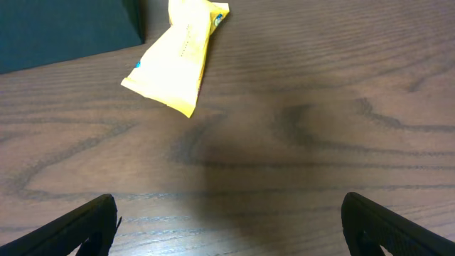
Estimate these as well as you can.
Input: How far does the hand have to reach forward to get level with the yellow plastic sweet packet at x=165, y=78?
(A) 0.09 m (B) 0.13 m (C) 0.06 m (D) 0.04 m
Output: B
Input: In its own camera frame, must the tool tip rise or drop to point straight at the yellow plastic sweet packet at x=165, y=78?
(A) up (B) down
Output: A
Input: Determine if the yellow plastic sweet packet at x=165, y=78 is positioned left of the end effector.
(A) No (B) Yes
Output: B
